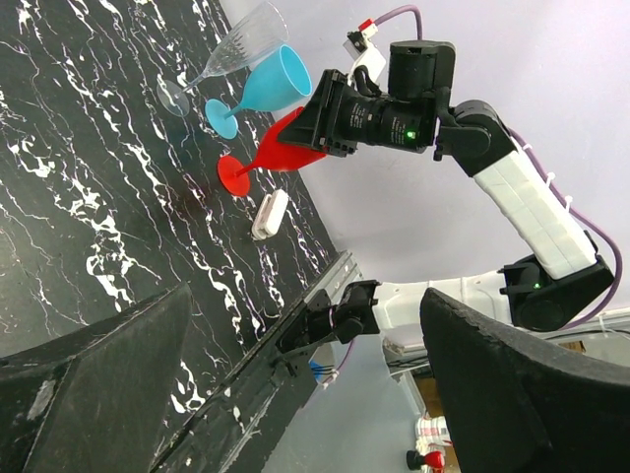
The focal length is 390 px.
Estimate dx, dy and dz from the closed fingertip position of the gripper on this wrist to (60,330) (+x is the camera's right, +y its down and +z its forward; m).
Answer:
(-0.231, 0.067, 0.211)

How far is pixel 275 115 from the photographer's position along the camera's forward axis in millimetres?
844

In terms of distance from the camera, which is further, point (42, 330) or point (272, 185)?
point (272, 185)

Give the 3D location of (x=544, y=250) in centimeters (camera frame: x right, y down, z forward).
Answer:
(28.5, 1.4, 46.0)

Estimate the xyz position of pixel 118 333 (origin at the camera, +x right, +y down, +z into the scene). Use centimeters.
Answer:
(-4.6, 2.3, 9.4)

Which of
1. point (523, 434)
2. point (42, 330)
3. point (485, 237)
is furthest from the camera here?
point (485, 237)

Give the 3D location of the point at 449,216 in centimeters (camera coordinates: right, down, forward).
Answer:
(30.0, -4.8, 81.8)

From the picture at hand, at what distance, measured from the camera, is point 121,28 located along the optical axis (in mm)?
543

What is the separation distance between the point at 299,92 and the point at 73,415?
1.862 feet

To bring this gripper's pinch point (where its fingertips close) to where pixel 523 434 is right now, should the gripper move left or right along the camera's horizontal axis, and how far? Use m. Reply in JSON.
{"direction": "right", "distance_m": 0.044}

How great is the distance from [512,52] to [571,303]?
44.1cm

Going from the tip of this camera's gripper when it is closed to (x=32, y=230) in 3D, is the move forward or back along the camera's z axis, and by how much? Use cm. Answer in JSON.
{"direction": "forward", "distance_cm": 21.7}

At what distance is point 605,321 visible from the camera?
74.0 cm

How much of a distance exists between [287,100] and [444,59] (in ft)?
0.871

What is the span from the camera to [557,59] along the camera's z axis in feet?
2.074

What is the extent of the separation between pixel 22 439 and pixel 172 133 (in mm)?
557

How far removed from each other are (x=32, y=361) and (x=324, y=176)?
33.40 inches

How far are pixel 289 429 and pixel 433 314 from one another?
52.6 centimetres

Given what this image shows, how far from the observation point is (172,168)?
544mm

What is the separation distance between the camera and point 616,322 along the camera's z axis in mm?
732

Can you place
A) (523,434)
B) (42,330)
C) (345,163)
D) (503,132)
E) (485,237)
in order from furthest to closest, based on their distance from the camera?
(345,163), (485,237), (503,132), (42,330), (523,434)

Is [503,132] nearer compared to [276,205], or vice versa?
[503,132]

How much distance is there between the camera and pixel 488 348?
3.54 inches

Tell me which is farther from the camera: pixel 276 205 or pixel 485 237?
pixel 485 237

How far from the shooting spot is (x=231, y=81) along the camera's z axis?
743 mm

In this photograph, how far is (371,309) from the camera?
0.597 m

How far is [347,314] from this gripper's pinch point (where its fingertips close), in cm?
47.8
